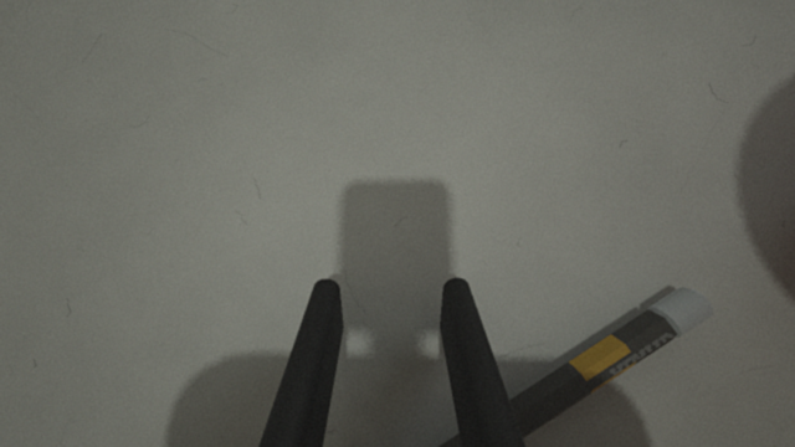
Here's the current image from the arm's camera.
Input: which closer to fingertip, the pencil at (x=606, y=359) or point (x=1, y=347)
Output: pencil at (x=606, y=359)
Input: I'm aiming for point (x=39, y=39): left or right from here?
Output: left
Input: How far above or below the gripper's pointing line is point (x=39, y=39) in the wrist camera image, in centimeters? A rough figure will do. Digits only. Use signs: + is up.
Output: 6
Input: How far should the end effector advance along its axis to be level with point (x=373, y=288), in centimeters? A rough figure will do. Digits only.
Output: 1
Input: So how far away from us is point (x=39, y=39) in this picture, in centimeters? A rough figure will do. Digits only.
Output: 12
